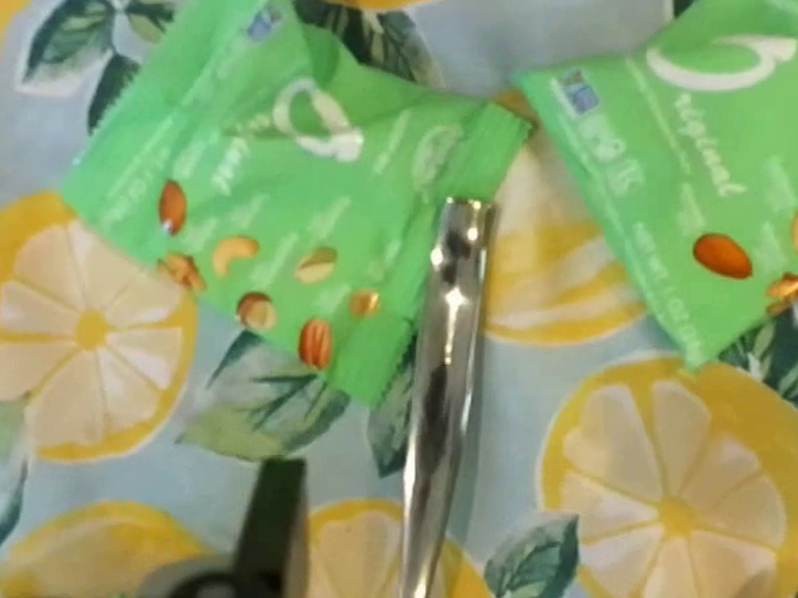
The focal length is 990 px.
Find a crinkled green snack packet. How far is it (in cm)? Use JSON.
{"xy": [281, 191], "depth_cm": 25.5}
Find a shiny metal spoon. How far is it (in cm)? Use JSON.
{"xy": [438, 419], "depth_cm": 27.3}
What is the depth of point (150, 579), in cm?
28.9
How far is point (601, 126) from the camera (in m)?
0.238
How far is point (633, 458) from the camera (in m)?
0.265
